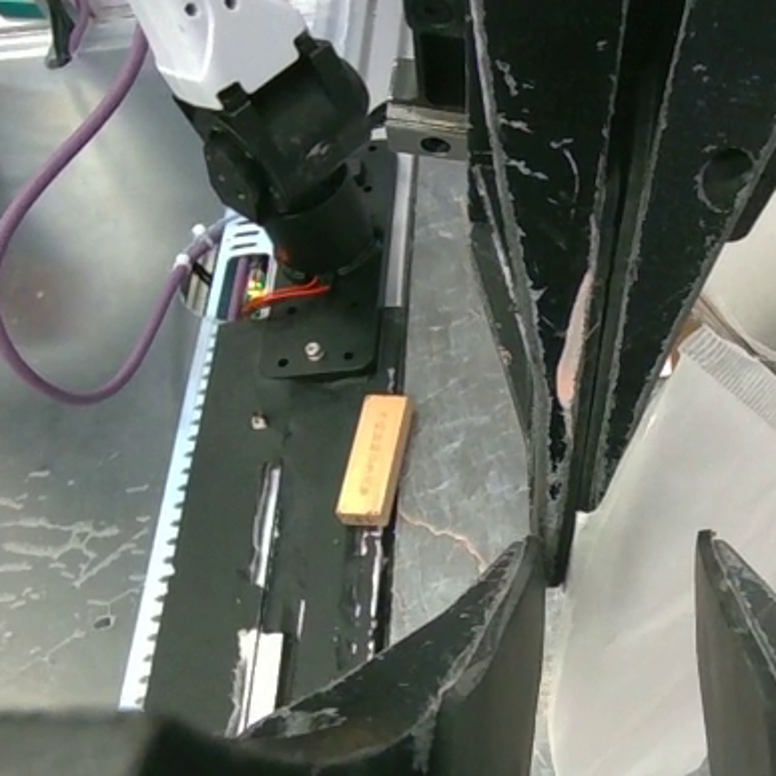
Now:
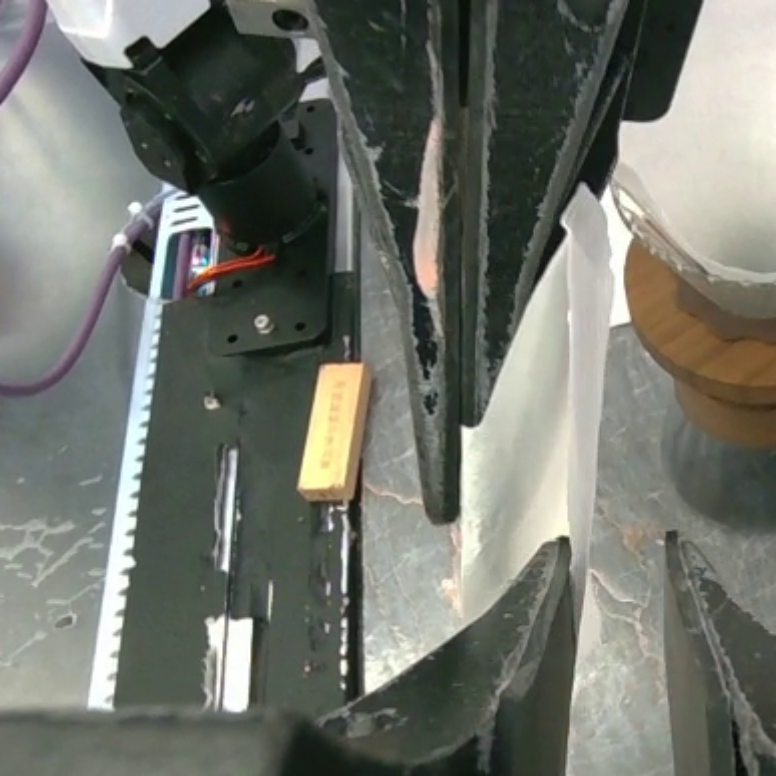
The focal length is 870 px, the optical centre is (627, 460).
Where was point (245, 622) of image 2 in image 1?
[276, 637]
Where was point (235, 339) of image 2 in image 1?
[286, 363]
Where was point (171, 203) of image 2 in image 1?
[232, 228]
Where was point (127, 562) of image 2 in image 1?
[166, 570]
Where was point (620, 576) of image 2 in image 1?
hidden
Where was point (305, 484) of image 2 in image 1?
[343, 508]
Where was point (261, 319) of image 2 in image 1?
[312, 346]
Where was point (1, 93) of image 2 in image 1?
[98, 121]
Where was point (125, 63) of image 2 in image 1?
[216, 104]
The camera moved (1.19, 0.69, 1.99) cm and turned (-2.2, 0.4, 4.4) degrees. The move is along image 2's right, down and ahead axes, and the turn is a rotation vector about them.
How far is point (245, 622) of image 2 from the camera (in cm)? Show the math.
Match in image 1: (276, 637)
Lens distortion: small
With the camera's turn undone = (276, 637) rotated by (2.2, -0.4, -4.4) degrees = (285, 629)
Parallax in x = 285 - 245 = 40 px
Pixels from centre = 285 - 627 = -342 px
Depth = (focal length · move right - pixels from centre · move ahead) / parallax = (870 · 1.19 - (-342) · 1.99) / 40 = (1035.3 - (-680.58)) / 40 = 1715.88 / 40 = 42.9 cm
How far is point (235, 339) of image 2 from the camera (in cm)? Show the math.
Match in image 1: (286, 363)
Lens distortion: small
With the camera's turn undone = (286, 363) rotated by (2.2, -0.4, -4.4) degrees = (270, 356)
Parallax in x = 270 - 235 = 35 px
Pixels from centre = 270 - 627 = -357 px
Depth = (focal length · move right - pixels from centre · move ahead) / parallax = (870 · 1.19 - (-357) · 1.99) / 35 = (1035.3 - (-710.43)) / 35 = 1745.73 / 35 = 49.9 cm
